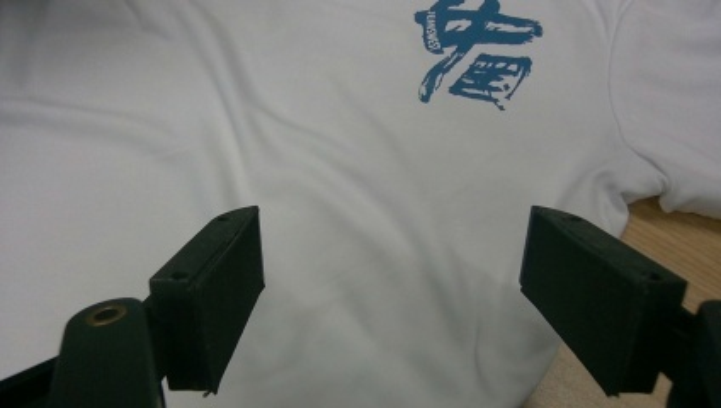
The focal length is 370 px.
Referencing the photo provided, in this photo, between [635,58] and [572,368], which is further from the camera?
[635,58]

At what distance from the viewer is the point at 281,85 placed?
0.176 m

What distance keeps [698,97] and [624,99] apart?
0.030 m

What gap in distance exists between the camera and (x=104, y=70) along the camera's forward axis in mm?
188

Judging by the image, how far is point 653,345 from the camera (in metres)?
0.064

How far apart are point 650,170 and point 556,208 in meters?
0.042

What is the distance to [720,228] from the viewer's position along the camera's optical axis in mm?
132

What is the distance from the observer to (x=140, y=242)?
14.6 cm

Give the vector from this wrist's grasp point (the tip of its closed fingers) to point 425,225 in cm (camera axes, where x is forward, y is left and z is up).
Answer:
(2.8, -1.6, -0.2)

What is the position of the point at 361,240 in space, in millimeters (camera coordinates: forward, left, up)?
(139, -1, -14)

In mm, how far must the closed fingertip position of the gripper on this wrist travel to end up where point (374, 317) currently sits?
36

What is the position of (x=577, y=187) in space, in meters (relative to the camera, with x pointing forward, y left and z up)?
(0.142, -0.084, 0.006)

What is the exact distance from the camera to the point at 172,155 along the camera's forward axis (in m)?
0.163

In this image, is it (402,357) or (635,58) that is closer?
(402,357)

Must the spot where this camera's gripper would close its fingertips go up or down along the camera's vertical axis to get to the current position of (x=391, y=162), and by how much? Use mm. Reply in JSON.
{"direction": "up", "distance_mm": 24}

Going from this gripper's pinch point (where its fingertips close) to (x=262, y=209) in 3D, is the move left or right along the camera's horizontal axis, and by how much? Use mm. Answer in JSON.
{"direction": "left", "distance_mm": 48}

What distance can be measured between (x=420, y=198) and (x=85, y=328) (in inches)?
4.42

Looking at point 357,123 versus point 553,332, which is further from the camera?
point 357,123

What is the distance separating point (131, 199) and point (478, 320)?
5.73 inches

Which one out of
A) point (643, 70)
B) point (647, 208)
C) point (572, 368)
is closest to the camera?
point (572, 368)

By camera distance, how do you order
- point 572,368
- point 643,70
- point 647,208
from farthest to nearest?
1. point 643,70
2. point 647,208
3. point 572,368

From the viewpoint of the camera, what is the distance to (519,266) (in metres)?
0.131

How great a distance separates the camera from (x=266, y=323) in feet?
0.421

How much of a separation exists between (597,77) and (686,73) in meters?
0.038

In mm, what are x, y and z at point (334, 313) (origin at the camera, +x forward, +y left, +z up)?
(128, 9, -38)

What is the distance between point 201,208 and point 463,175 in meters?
0.107

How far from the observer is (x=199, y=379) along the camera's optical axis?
0.219 feet
